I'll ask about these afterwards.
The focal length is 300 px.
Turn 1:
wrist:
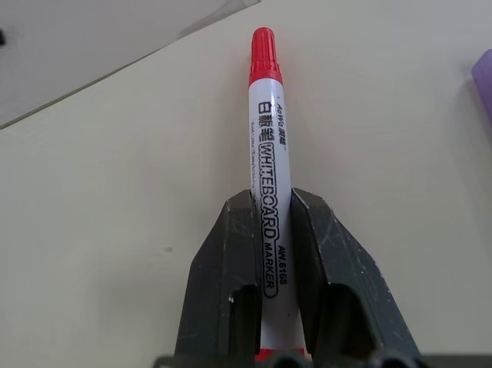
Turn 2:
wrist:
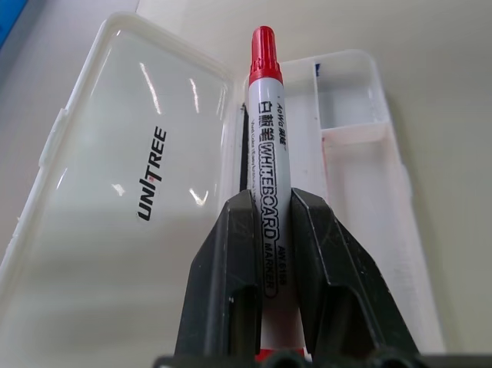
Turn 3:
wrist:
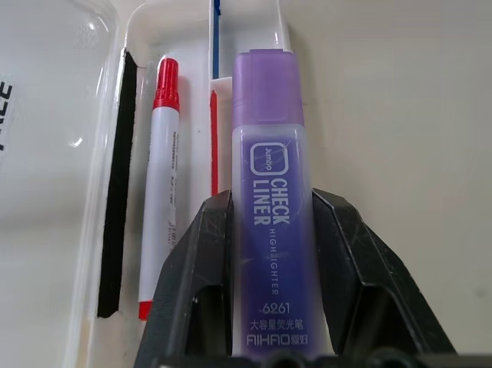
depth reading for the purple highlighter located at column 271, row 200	8.5 cm
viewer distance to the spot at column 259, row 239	8.2 cm
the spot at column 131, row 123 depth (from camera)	15.5 cm
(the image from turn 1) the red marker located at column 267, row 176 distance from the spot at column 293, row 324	4.2 cm
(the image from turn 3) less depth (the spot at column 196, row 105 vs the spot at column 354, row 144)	the spot at column 354, row 144
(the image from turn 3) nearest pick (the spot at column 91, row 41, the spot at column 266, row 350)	the spot at column 266, row 350
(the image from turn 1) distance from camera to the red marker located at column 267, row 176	9.3 cm
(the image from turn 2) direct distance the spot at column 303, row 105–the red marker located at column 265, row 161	11.6 cm
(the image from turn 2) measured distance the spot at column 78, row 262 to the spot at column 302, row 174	12.0 cm
